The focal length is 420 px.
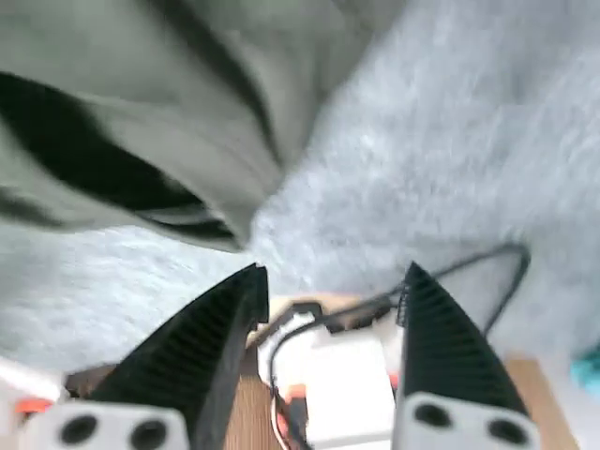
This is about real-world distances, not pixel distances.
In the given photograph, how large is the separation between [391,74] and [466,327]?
0.08 metres

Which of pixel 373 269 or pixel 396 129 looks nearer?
pixel 396 129

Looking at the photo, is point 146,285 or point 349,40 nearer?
point 349,40

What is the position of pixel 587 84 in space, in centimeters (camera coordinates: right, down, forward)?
(9.8, -4.5, 14.2)

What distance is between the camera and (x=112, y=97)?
5.18 inches

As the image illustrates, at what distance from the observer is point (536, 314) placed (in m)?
0.26

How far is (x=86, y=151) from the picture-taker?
0.14 m

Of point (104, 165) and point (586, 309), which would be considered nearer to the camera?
point (104, 165)

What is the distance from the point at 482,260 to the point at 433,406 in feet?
0.50

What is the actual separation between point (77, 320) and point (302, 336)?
0.12m

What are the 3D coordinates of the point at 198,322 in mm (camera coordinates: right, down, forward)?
(-24, 25, 104)

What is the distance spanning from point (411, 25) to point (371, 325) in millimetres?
170

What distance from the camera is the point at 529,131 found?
0.509ft

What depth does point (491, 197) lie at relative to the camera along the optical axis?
0.588 ft

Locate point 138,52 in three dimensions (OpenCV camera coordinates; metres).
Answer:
(-0.045, -0.048, 0.122)

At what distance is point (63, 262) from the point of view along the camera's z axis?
0.19 metres

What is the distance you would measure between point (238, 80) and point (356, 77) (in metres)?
0.04

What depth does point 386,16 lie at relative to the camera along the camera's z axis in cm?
11.9

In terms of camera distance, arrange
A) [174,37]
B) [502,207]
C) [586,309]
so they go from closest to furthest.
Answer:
[174,37]
[502,207]
[586,309]

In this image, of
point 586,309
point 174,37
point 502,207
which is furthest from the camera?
point 586,309

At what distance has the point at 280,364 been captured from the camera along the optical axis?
0.877 feet

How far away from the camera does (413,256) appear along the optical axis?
0.20 m
